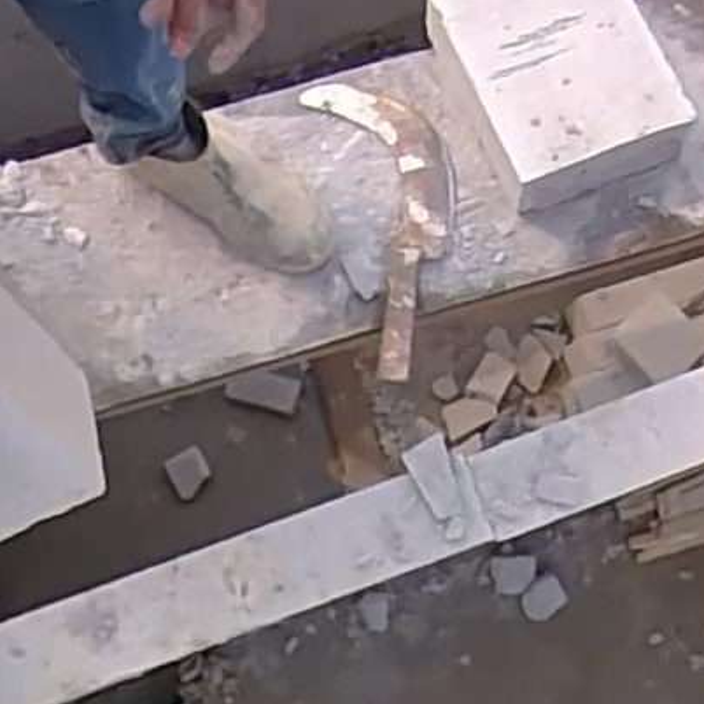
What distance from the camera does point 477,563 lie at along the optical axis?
2.87m

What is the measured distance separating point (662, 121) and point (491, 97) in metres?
0.17

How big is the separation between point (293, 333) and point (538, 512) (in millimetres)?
332

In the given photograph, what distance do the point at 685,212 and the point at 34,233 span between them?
705mm

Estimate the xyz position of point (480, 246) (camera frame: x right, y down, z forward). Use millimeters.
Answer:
(139, -114, 1134)

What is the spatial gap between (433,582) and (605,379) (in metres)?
0.72

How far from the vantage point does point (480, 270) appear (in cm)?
112.8

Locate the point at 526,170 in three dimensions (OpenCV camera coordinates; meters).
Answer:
(0.175, -0.181, 1.047)

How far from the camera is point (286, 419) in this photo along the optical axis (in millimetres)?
2925

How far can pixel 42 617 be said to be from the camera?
1.19m

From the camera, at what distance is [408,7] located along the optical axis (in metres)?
2.66

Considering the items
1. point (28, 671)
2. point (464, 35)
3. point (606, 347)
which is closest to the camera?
point (464, 35)

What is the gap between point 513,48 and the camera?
1076mm

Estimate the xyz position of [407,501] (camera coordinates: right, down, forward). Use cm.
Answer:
(6.1, 16.1, 117.9)

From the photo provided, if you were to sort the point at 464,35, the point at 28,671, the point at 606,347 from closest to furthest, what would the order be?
the point at 464,35 → the point at 28,671 → the point at 606,347

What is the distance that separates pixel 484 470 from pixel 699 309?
158.0 centimetres

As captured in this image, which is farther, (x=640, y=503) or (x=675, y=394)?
(x=640, y=503)

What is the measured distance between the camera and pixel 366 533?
1.18 meters

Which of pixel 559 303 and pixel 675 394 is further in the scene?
pixel 559 303

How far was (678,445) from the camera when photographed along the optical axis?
1.18 m

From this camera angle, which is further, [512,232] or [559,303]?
[559,303]

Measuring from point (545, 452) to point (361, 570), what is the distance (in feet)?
0.79

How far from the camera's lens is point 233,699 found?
2.82m
